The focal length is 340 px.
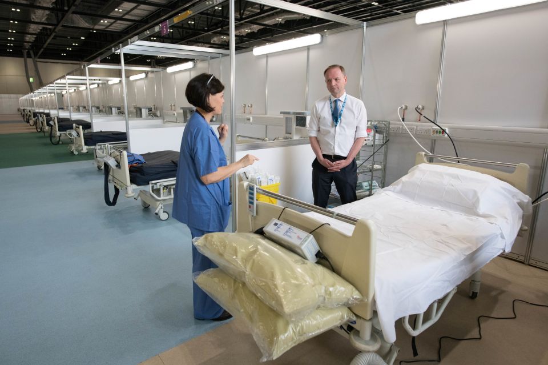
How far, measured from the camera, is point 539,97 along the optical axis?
10.1 ft

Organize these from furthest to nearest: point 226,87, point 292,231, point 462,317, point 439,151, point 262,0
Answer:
1. point 226,87
2. point 439,151
3. point 262,0
4. point 462,317
5. point 292,231

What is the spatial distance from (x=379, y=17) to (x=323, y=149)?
7672mm

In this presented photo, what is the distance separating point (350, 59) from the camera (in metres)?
4.51

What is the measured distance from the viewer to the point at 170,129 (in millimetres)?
6113

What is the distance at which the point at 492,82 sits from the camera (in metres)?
3.34

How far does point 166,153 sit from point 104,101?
37.1 ft

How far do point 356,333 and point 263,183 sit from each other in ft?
6.70

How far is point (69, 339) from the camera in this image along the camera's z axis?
7.22ft

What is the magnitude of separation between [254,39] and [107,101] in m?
5.25

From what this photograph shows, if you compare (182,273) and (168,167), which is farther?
(168,167)

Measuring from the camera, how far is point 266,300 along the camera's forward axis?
1273mm

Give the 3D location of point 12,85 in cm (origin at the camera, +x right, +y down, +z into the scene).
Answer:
(-1539, -572, 1983)

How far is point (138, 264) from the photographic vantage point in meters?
3.20

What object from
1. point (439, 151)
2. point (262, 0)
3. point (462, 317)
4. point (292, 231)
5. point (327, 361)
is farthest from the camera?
point (439, 151)

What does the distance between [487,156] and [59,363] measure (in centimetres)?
398

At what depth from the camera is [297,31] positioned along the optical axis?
9.86m

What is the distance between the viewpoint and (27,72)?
18.8 m

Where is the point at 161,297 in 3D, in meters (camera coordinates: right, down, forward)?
(-0.89, 0.91, 2.67)

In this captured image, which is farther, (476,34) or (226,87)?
(226,87)

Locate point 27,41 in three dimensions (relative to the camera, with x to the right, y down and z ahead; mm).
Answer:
(-10813, -6164, 14773)

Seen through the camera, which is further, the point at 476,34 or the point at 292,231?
the point at 476,34

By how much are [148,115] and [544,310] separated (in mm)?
8738
